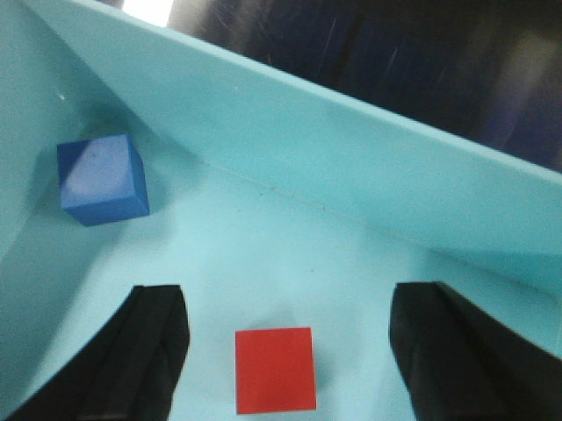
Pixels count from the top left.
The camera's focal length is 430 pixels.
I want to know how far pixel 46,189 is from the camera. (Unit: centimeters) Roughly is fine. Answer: 24 centimeters
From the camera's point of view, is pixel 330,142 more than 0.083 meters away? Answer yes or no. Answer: Yes
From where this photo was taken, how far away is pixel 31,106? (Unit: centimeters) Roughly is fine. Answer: 20 centimeters
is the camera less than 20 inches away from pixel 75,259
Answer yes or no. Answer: Yes
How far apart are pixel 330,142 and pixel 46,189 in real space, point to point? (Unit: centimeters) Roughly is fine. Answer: 16 centimeters
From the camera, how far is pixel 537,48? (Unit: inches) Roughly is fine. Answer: 13 inches
